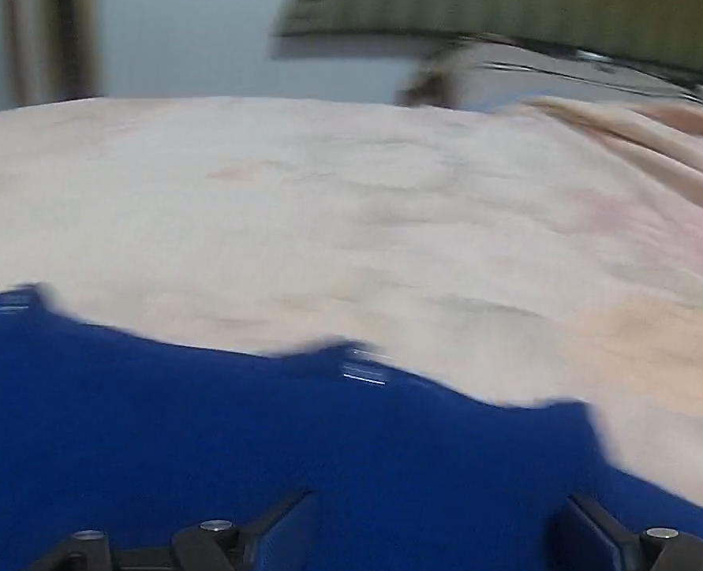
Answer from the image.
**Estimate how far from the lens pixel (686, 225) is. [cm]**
31.5

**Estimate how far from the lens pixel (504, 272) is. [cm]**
27.2

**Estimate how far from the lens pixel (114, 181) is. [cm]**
40.5

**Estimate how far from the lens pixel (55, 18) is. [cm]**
104.6

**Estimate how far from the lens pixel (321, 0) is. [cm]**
120.4

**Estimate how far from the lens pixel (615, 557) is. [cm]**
8.8

